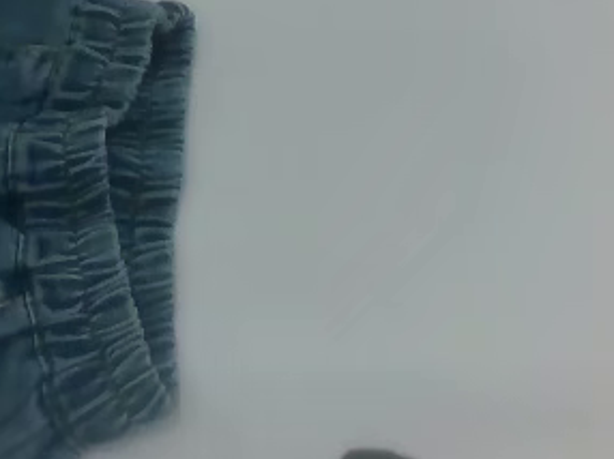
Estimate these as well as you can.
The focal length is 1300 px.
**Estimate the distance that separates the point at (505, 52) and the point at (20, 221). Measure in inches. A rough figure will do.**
Approximately 9 inches.

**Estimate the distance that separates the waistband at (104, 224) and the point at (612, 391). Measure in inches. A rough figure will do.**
Approximately 8 inches.

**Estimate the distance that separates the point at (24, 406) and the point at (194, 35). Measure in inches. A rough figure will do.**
Approximately 8 inches.

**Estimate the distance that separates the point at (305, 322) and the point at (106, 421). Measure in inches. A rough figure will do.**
Approximately 3 inches.

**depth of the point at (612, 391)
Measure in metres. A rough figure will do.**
The camera is 0.50 metres from the point at (612, 391).

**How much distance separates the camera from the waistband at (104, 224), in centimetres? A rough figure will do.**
54 centimetres, roughly.

